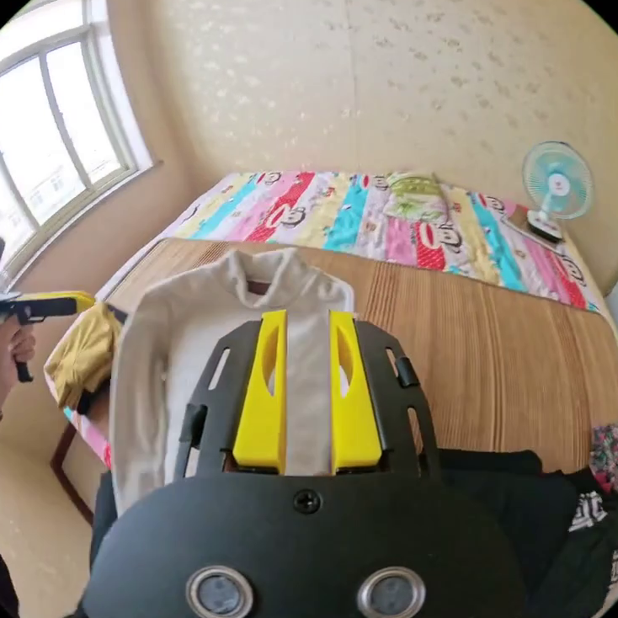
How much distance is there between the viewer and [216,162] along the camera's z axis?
1.632 m

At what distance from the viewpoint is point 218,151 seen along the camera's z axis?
5.120ft

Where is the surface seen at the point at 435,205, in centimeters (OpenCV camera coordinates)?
(63.9, -52.7, 103.2)

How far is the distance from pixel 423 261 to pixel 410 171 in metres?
0.830

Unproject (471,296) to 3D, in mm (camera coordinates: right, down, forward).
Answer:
(552, -46, 696)

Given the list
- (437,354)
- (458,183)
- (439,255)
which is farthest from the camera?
(458,183)

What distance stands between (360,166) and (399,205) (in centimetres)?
51.2

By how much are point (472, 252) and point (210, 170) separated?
6.489 ft

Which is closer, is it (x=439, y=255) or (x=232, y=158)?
(x=439, y=255)

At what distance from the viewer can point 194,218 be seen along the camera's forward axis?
4.124ft

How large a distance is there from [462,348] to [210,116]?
2.089 meters

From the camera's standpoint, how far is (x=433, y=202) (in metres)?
1.042

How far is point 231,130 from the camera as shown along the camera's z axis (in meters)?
1.398

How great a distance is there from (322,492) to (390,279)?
0.802m

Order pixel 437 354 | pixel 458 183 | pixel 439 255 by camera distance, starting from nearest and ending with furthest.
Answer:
1. pixel 437 354
2. pixel 439 255
3. pixel 458 183

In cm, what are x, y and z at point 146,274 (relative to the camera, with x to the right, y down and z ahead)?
(-77.1, -16.8, 95.6)

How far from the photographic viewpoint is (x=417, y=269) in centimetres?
80.1

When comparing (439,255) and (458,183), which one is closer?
(439,255)

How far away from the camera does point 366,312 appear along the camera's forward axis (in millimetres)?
695

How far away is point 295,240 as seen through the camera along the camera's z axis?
973 millimetres

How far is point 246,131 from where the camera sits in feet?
4.557

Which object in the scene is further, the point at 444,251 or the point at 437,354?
the point at 444,251

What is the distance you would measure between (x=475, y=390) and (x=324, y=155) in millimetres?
1548
